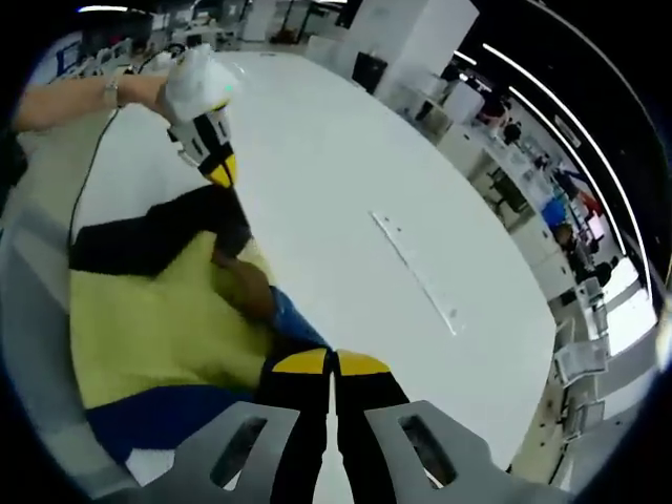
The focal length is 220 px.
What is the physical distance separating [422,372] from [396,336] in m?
0.076

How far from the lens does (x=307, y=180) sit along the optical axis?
1.390 ft

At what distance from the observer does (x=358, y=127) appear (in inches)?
25.39

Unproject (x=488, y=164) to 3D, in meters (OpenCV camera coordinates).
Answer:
(1.796, -1.007, 1.936)

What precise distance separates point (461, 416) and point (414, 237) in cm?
36.8

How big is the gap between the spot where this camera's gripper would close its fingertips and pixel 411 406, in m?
0.072

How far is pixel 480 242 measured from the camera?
53.8cm

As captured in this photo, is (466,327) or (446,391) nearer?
(446,391)

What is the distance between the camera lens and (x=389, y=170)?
54.9 centimetres

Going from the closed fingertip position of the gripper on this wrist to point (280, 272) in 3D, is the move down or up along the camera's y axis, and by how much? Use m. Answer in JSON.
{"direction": "up", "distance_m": 0.027}

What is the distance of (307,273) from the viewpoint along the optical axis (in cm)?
31.8

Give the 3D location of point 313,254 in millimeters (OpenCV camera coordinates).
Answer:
(-28, 4, 338)

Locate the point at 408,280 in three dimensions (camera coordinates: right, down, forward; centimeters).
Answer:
(13.6, 5.0, 37.4)

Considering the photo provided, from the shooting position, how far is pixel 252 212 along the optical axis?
0.342m

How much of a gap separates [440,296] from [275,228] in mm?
319

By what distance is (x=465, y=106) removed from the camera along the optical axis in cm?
152.7

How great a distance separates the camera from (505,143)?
3.563m

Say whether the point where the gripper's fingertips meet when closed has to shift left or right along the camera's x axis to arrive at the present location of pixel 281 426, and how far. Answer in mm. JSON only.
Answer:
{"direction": "left", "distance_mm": 26}

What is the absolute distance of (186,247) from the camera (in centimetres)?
26.6

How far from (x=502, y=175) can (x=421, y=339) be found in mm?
3020

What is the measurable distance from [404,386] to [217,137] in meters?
0.425

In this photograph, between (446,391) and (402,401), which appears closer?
(402,401)

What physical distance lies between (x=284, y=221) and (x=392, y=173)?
0.342 metres

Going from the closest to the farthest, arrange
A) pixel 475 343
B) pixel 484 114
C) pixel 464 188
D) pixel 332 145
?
pixel 475 343
pixel 332 145
pixel 464 188
pixel 484 114

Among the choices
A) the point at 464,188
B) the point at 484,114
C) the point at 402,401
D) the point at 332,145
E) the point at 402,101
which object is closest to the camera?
the point at 402,401

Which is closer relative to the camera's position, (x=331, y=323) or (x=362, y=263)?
(x=331, y=323)

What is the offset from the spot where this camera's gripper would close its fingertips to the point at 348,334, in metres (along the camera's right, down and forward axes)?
(0.011, 0.056, 0.161)
